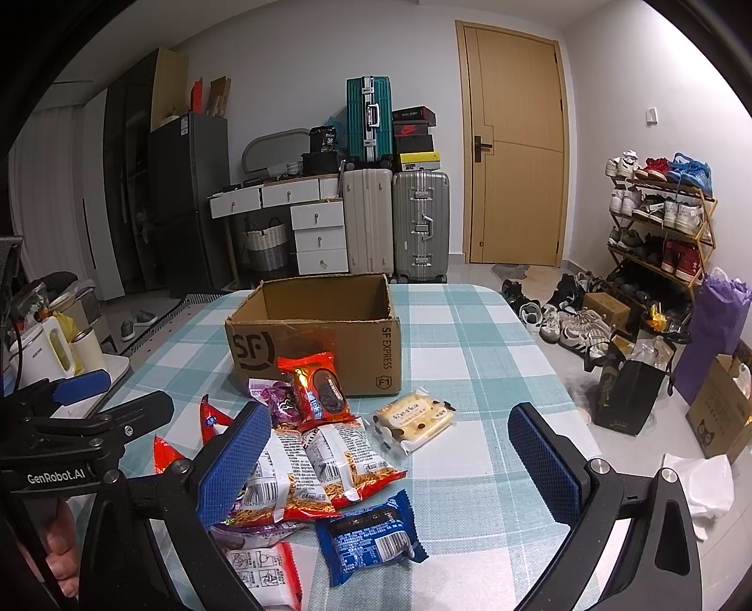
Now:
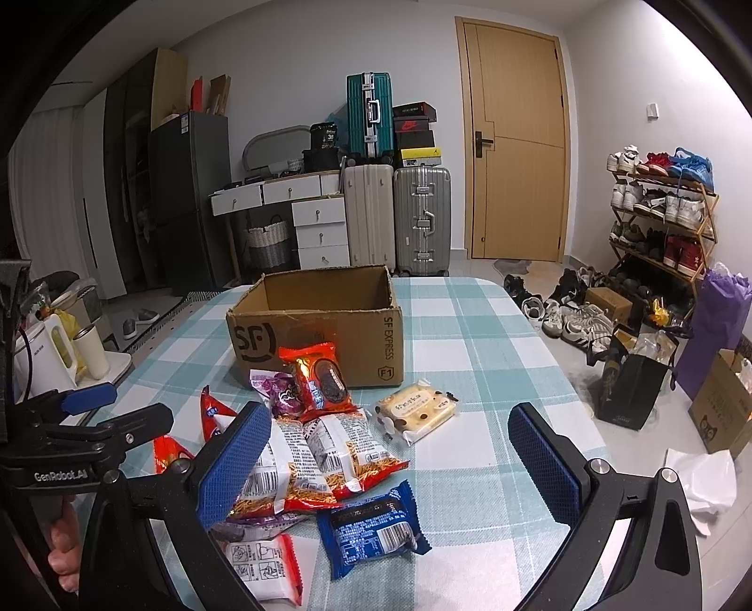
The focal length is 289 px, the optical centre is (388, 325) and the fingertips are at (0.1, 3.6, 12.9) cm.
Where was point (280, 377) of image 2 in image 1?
[279, 386]
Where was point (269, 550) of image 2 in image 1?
[269, 558]
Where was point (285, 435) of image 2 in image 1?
[285, 446]
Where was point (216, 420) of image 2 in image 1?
[215, 430]
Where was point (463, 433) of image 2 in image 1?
[460, 442]
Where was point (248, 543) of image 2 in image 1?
[248, 551]
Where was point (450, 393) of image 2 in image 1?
[447, 402]
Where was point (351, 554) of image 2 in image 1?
[349, 562]
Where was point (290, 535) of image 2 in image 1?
[289, 543]
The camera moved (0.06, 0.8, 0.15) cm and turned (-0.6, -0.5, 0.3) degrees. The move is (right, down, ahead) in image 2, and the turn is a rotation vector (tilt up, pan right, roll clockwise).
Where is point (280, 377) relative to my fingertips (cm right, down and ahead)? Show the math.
Match in image 1: (279, 386)
Lens distortion: small
Corrected for the turn = (279, 386) rotated by (0.6, 0.5, -0.3) degrees = (282, 383)
Disparity in y = 383 - 377 = 6 px, too small to triangulate
Estimated depth ≈ 31.2 cm
Right of the camera ≈ -12.4 cm
Down from the camera ≈ 6.0 cm
From the fingertips = (right, down, depth) - fingertips = (-12.4, 6.0, 31.2) - (0.1, 3.6, 12.9) = (-12.5, 2.4, 18.3) cm
Would the fingertips close on that exact spot? no
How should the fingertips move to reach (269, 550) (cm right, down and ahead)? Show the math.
Match in image 1: (269, 558)
Lens distortion: too large to triangulate
Estimated depth ≈ 15.9 cm
Right of the camera ≈ -9.3 cm
Down from the camera ≈ 17.6 cm
From the fingertips = (right, down, depth) - fingertips = (-9.3, 17.6, 15.9) - (0.1, 3.6, 12.9) = (-9.4, 14.0, 3.0) cm
Would the fingertips close on that exact spot? no
